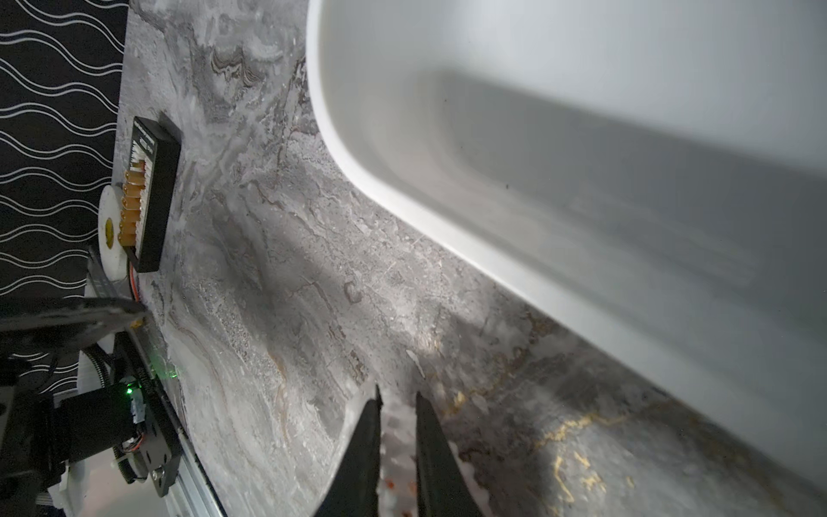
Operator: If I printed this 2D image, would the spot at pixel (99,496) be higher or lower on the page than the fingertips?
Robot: lower
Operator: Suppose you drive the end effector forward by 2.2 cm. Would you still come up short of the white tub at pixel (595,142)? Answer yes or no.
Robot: yes
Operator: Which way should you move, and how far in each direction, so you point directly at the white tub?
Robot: 6.7 cm right; 7.5 cm up
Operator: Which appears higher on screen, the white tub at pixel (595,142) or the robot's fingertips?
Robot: the white tub at pixel (595,142)
